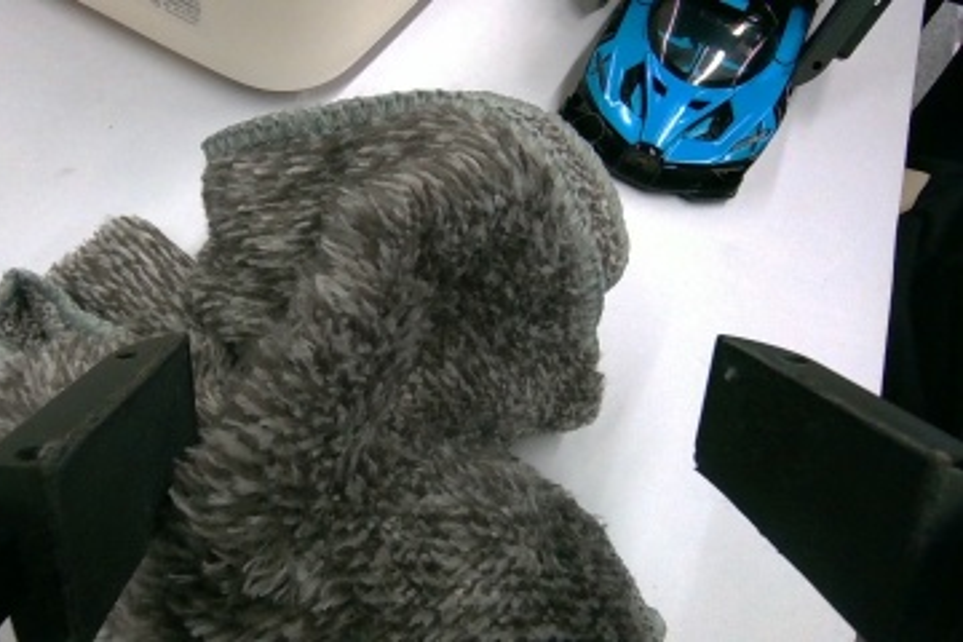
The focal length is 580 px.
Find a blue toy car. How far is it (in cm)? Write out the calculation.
Pixel: (678, 100)
Edge pixels: (593, 53), (782, 111)
Size in pixels = √((782 - 593)² + (111 - 53)²) = 198 px
Physical size ≈ 6.8 cm
Distance = focal length × physical size / size in pixels = 580 × 6.8 / 198 = 19.9 cm
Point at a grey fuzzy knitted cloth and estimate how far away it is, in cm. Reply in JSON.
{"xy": [386, 298], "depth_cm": 8.0}
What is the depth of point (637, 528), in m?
0.151
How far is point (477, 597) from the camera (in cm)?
8.4
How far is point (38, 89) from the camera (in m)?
0.200
